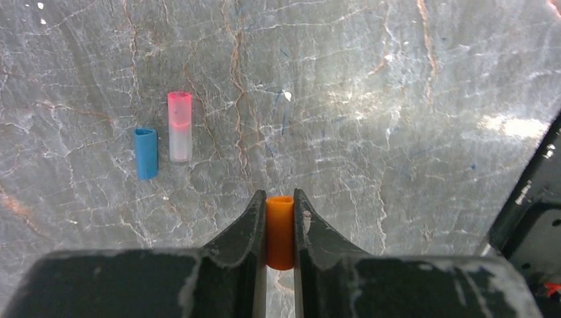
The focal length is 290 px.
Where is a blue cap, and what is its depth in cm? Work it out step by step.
Position in the image: (145, 134)
Edge pixels: (145, 128), (146, 179)
Size in pixels = √((146 − 145)² + (179 − 128)²) = 51 px
Actual size ≈ 3.1 cm
Distance = focal length × actual size / size in pixels = 290 × 3.1 / 51 = 17.6 cm
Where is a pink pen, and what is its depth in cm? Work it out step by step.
Position in the image: (178, 97)
Edge pixels: (179, 91), (180, 161)
Size in pixels = √((180 − 179)² + (161 − 91)²) = 70 px
Actual size ≈ 4.0 cm
Distance = focal length × actual size / size in pixels = 290 × 4.0 / 70 = 16.6 cm
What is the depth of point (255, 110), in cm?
16.6
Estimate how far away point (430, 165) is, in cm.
18.3
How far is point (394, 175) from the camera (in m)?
0.185
